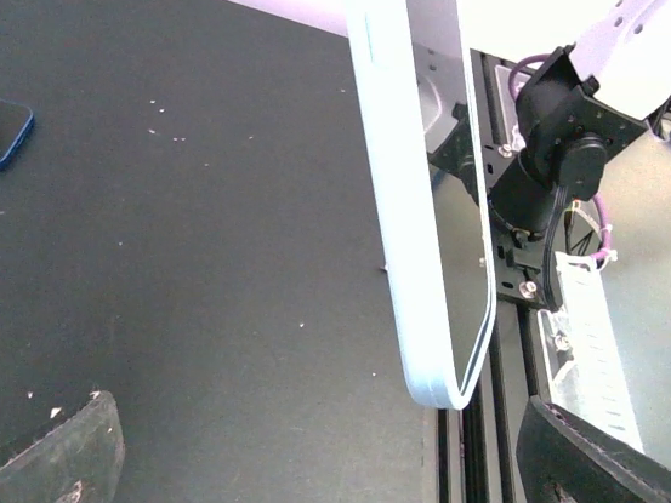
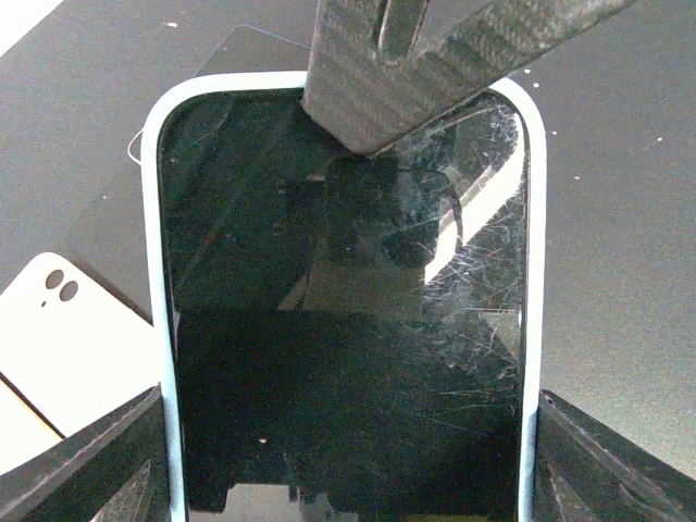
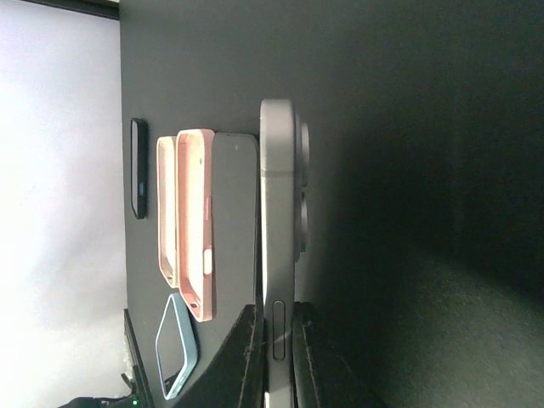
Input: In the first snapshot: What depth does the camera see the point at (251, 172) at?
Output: Depth: 0.413 m.
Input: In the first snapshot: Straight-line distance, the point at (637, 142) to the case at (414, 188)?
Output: It's about 0.670 m.
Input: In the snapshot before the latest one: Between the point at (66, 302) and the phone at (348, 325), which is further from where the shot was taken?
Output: The point at (66, 302) is further away.
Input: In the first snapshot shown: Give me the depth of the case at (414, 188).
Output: Estimated at 0.100 m.
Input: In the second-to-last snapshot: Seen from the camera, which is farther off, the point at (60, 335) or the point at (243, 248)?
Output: The point at (60, 335), by depth.
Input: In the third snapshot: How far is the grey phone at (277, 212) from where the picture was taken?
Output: I'd estimate 0.074 m.
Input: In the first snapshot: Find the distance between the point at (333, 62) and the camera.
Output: Roughly 0.553 m.
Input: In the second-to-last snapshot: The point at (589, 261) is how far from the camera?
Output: It's roughly 0.240 m from the lens.
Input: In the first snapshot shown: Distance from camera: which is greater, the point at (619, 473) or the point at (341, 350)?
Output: The point at (341, 350) is the more distant one.
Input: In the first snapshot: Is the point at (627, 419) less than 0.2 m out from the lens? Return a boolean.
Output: False
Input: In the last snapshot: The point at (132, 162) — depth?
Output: It's roughly 0.541 m from the lens.
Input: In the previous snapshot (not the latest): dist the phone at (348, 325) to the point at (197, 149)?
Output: About 0.043 m, straight-line.
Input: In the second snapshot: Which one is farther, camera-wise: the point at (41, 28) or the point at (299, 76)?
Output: The more distant is the point at (41, 28).
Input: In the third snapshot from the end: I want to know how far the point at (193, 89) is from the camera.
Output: 0.459 m, roughly.
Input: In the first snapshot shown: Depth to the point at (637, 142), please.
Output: Roughly 0.637 m from the viewpoint.
